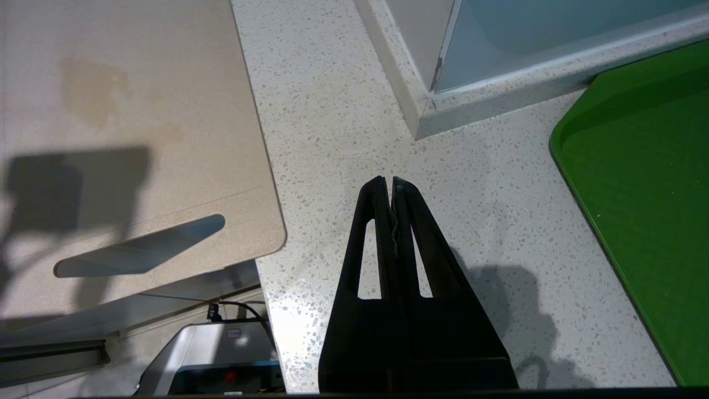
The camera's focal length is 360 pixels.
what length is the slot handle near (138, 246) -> around 0.139 metres
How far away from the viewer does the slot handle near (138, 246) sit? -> around 0.320 metres
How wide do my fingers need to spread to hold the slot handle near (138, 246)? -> around 0.032 metres
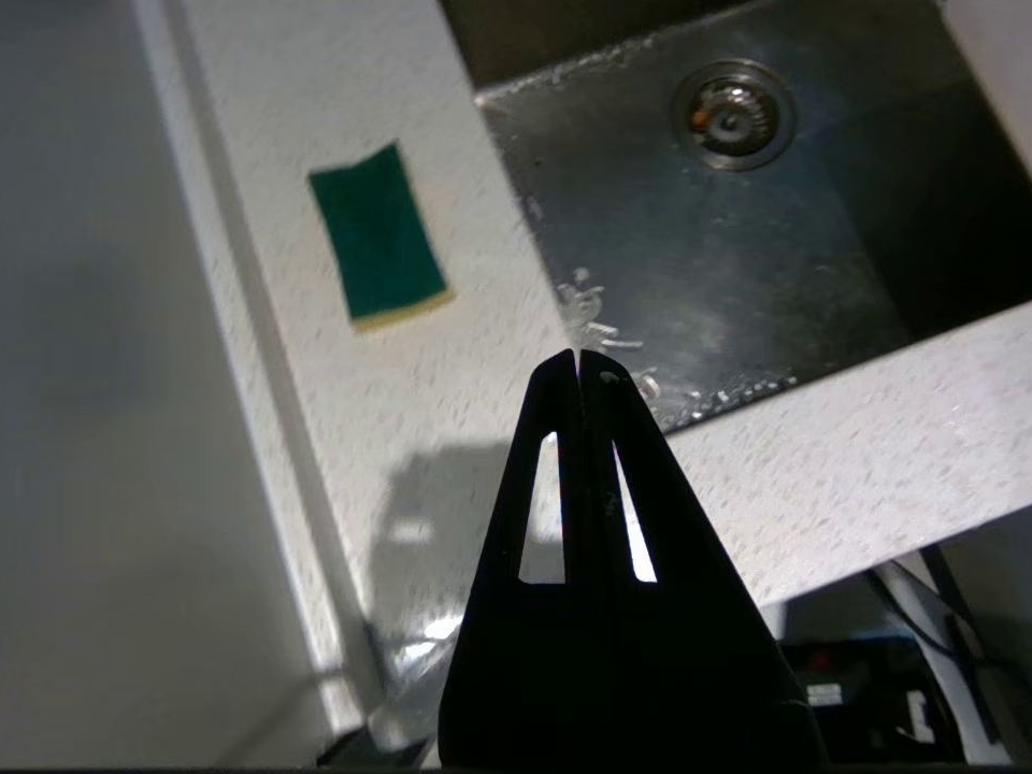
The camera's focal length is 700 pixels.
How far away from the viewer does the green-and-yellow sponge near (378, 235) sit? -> around 0.412 metres
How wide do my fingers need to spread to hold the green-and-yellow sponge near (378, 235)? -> around 0.057 metres
